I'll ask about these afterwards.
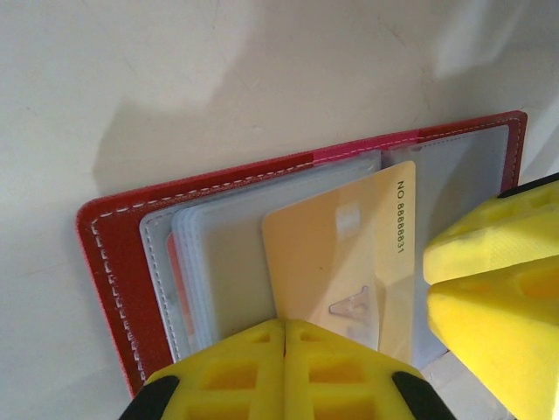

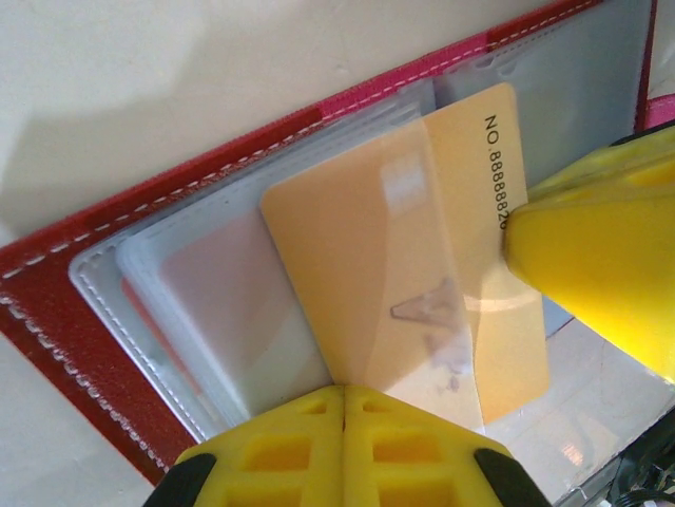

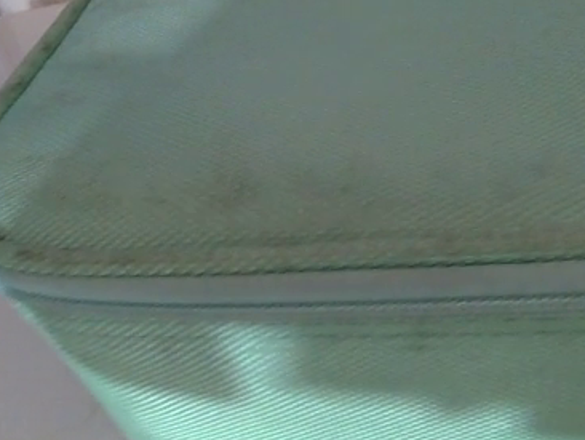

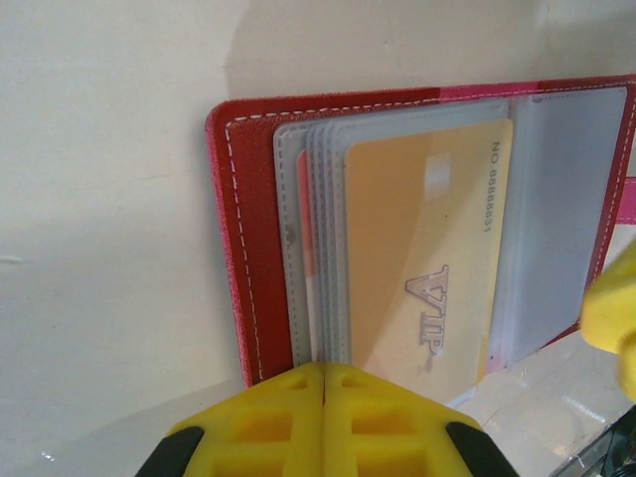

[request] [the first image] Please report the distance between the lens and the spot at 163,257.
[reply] About 7.6 cm.
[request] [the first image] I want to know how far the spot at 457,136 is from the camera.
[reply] About 11.8 cm.
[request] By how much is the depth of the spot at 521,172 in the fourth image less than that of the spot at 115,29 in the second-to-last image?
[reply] 7.0 cm.
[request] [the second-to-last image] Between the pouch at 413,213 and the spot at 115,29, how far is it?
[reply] About 11.8 cm.
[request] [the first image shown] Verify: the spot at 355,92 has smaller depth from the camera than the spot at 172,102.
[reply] No.
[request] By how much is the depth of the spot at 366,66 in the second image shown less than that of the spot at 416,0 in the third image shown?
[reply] 8.2 cm.
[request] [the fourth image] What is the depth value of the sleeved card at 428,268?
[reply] About 9.9 cm.
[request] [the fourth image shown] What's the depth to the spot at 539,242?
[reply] About 13.1 cm.
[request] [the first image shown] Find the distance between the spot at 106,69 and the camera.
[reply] About 6.6 cm.
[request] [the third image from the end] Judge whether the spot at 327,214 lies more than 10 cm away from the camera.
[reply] No.
